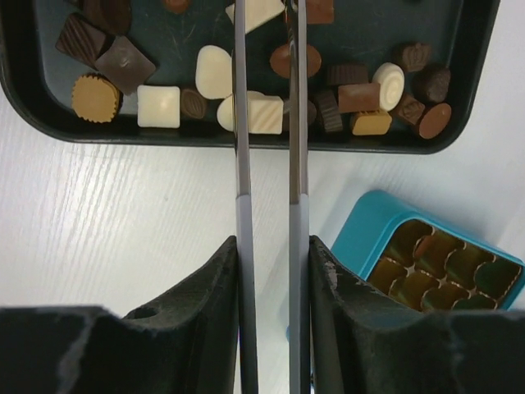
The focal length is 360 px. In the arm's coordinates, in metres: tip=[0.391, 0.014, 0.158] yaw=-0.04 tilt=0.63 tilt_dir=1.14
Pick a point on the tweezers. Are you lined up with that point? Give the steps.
Tweezers: pixel (298, 373)
Where the gripper would land if it went straight down: (226, 167)
Gap right in the picture: about -0.004 m
Gap up in the picture: about -0.026 m
Picture right, in the arm's axes = (cos(yaw), sin(yaw)) = (cos(-0.04), sin(-0.04)) = (0.999, -0.040)
Picture up, in the arm's axes = (-sin(yaw), cos(yaw)) = (0.040, 0.999)
Move = gap right * picture right + gap up * picture up = -0.004 * (0.999, -0.040) + (-0.026) * (0.040, 0.999) = (-0.005, -0.026) m
Goal = tip + move = (0.391, 0.014) + (-0.005, -0.026) = (0.386, -0.012) m
Distance to move = sqrt((-0.005)^2 + (-0.026)^2) = 0.026 m
Lined up (within 0.02 m)? 0.026 >= 0.02, so no
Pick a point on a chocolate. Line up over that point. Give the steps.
Chocolate: pixel (124, 65)
Where the gripper would land if it went straight down: (226, 167)
Gap right in the picture: about -0.064 m
Gap up in the picture: about 0.075 m
Picture right, in the arm's axes = (cos(yaw), sin(yaw)) = (cos(-0.04), sin(-0.04)) = (0.999, -0.040)
Picture up, in the arm's axes = (-sin(yaw), cos(yaw)) = (0.040, 0.999)
Move = gap right * picture right + gap up * picture up = -0.064 * (0.999, -0.040) + 0.075 * (0.040, 0.999) = (-0.061, 0.077) m
Goal = tip + move = (0.391, 0.014) + (-0.061, 0.077) = (0.330, 0.091) m
Distance to move = sqrt((-0.061)^2 + 0.077^2) = 0.098 m
Lined up already (within 0.02 m)? 0.098 >= 0.02, so no
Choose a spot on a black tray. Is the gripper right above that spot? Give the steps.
Black tray: pixel (450, 24)
Where the gripper would land if it went straight down: (226, 167)
Gap right in the picture: about 0.192 m
Gap up in the picture: about 0.112 m
Picture right, in the arm's axes = (cos(yaw), sin(yaw)) = (cos(-0.04), sin(-0.04)) = (0.999, -0.040)
Picture up, in the arm's axes = (-sin(yaw), cos(yaw)) = (0.040, 0.999)
Move = gap right * picture right + gap up * picture up = 0.192 * (0.999, -0.040) + 0.112 * (0.040, 0.999) = (0.196, 0.104) m
Goal = tip + move = (0.391, 0.014) + (0.196, 0.104) = (0.587, 0.118) m
Distance to move = sqrt(0.196^2 + 0.104^2) = 0.222 m
Lined up (within 0.02 m)? 0.222 >= 0.02, so no
